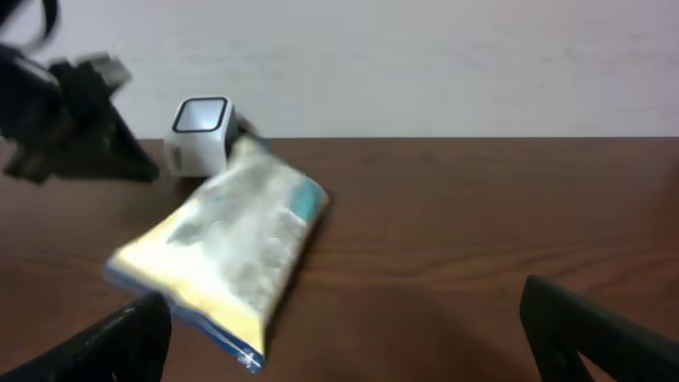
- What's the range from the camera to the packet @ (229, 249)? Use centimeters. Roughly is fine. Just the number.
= 27
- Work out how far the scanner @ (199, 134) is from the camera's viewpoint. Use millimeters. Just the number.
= 482
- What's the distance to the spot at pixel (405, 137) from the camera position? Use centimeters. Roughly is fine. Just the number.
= 60
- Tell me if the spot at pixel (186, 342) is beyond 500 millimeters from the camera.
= no
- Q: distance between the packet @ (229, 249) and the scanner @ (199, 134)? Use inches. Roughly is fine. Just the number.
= 11
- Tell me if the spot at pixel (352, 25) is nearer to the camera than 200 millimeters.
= no
